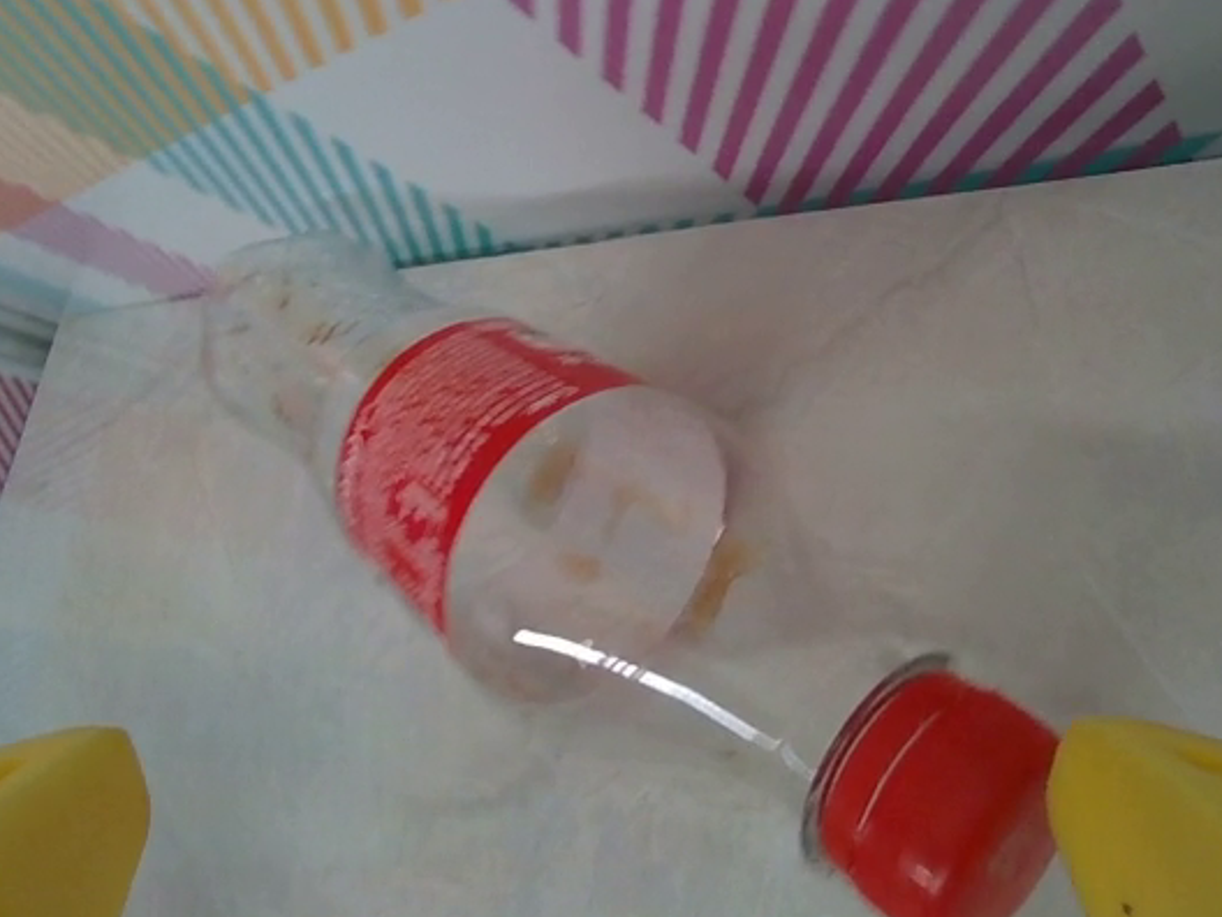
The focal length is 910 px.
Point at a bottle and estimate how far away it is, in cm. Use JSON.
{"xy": [586, 538], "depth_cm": 14.5}
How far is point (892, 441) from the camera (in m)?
0.165
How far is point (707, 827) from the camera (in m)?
0.169
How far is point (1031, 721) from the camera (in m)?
0.104
